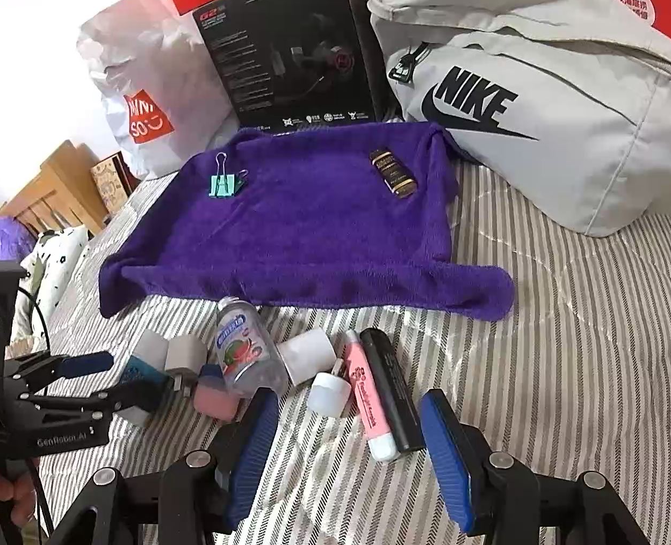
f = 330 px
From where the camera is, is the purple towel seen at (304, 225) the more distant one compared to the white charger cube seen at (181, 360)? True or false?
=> true
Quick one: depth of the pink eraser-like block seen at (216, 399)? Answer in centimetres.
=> approximately 20.1 centimetres
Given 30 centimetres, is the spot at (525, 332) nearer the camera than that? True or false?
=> true
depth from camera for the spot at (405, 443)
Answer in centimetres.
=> approximately 15.7 centimetres
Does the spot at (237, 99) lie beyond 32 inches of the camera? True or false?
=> false
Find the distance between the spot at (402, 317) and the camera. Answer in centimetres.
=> approximately 22.4 centimetres
